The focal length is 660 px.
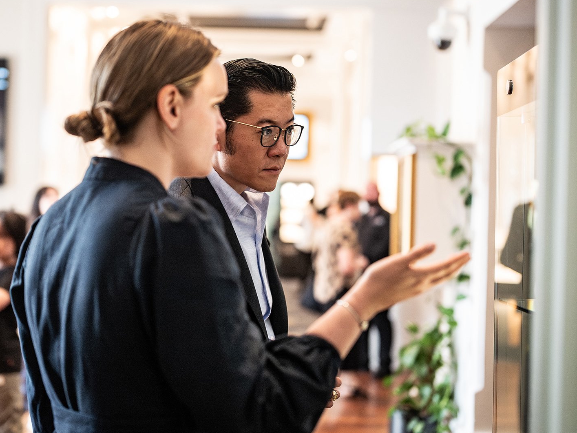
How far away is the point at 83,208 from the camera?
3.03 feet

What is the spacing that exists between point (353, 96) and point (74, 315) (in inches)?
365

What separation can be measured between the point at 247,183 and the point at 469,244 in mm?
2219

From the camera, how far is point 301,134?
159 cm

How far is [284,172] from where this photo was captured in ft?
54.8

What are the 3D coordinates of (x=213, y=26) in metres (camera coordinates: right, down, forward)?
(-1.09, -2.76, 9.62)

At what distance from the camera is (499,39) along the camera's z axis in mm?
1846

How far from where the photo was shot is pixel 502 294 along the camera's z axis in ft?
4.10

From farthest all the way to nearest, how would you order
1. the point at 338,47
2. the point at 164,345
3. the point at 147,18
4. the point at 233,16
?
1. the point at 338,47
2. the point at 233,16
3. the point at 147,18
4. the point at 164,345

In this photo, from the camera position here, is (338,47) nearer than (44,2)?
No

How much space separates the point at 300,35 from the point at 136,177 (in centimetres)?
957

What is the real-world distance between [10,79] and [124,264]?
5.51 metres

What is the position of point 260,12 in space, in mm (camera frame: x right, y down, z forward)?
(-248, -1819, 5910)

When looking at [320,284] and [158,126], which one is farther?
[320,284]

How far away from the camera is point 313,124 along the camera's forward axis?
1608 centimetres

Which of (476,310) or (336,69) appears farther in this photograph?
(336,69)

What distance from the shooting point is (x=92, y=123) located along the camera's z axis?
3.14 feet

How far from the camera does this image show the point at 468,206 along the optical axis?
138 inches

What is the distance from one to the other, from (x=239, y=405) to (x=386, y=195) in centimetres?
832

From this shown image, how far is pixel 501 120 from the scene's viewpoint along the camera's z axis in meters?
1.27

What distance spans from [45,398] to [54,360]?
143mm

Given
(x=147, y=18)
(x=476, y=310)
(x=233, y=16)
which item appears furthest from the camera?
(x=233, y=16)

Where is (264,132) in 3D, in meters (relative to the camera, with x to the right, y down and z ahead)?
(-0.05, -0.19, 1.49)
